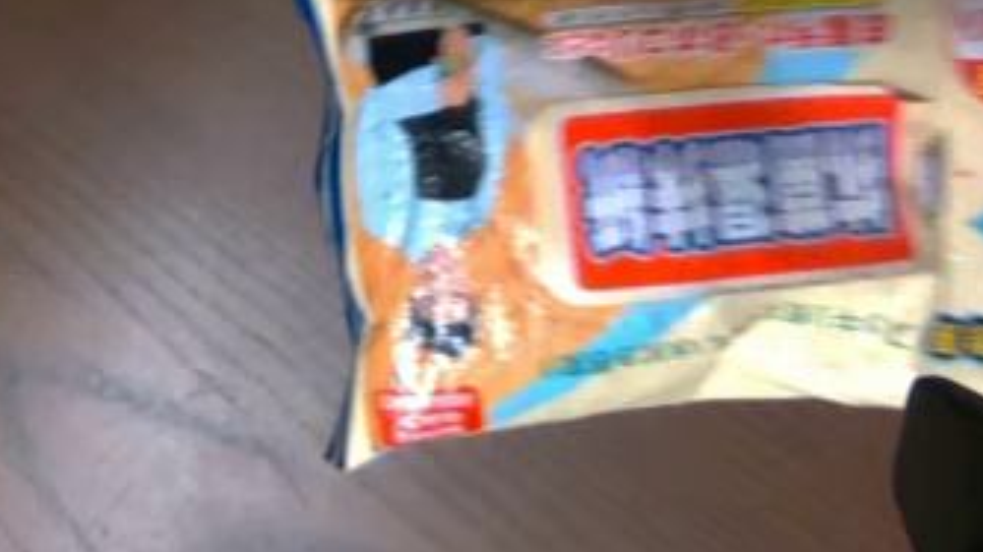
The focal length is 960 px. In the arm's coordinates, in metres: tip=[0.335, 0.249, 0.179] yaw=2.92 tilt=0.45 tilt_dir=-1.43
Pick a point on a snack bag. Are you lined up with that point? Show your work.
Snack bag: pixel (830, 178)
Spot straight below the gripper: (481, 279)
Error right in the picture ≈ 0.082 m
Error up in the picture ≈ 0.026 m
Picture right, in the arm's axes = (cos(yaw), sin(yaw)) = (cos(2.92), sin(2.92)) = (-0.976, 0.220)
Picture up, in the arm's axes = (-sin(yaw), cos(yaw)) = (-0.220, -0.976)
Move = error right × picture right + error up × picture up = 0.082 × (-0.976, 0.220) + 0.026 × (-0.220, -0.976) = (-0.086, -0.007) m
New position = tip + move = (0.335, 0.249) + (-0.086, -0.007) = (0.249, 0.242) m
Length of the move = √((-0.086)² + (-0.007)²) = 0.086 m
Lined up (within 0.02 m)? 0.086 ≥ 0.02, so no
